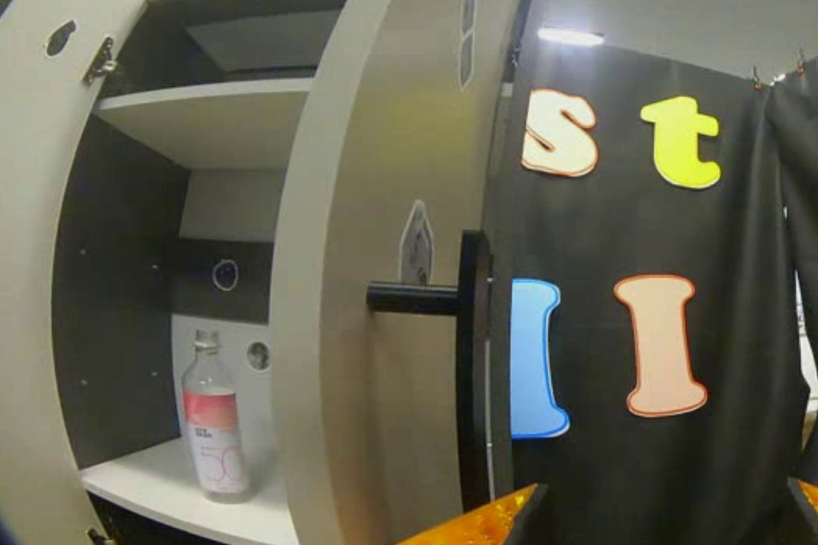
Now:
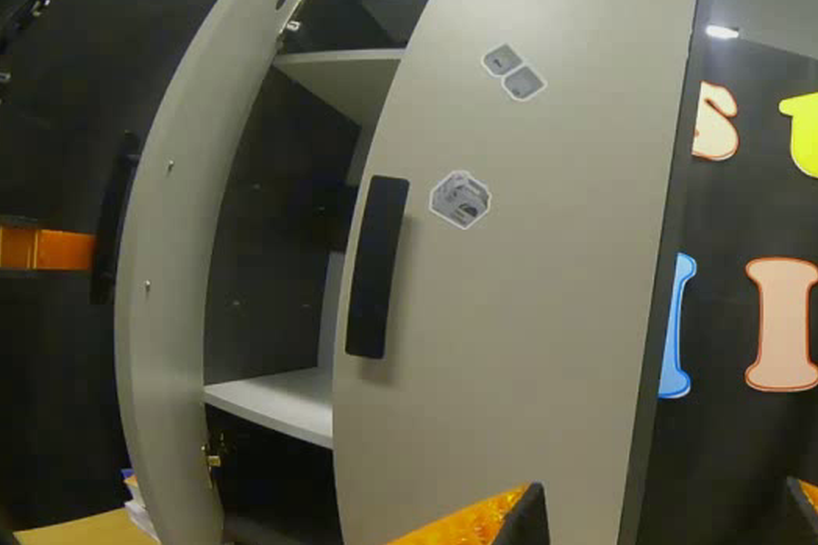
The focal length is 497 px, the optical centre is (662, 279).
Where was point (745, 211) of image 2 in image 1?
[608, 228]
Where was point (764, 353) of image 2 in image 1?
[643, 378]
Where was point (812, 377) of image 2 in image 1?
[698, 397]
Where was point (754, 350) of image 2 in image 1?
[633, 375]
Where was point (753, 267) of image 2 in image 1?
[622, 288]
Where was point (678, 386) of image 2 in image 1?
[556, 424]
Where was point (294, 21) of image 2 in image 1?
[108, 60]
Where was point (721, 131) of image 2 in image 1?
[579, 145]
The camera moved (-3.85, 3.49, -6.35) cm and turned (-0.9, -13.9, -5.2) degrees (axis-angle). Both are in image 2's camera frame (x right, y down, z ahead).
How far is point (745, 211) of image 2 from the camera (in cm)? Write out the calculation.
Match in image 1: (608, 228)
Lens distortion: too large to triangulate
Depth ≈ 102.1 cm
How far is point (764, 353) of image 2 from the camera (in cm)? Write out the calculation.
Match in image 1: (643, 378)
Lens distortion: too large to triangulate
Depth ≈ 96.1 cm
